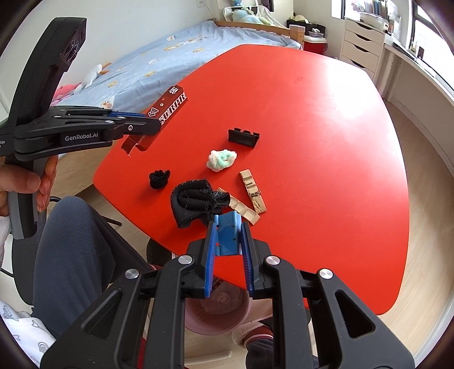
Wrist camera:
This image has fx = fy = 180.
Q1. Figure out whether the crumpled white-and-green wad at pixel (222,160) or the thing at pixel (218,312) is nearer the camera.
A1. crumpled white-and-green wad

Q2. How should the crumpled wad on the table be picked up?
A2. Pinch it gently from both sides.

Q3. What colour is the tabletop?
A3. The tabletop is red.

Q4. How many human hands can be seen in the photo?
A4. One hand can be seen.

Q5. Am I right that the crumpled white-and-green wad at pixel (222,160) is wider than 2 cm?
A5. Yes

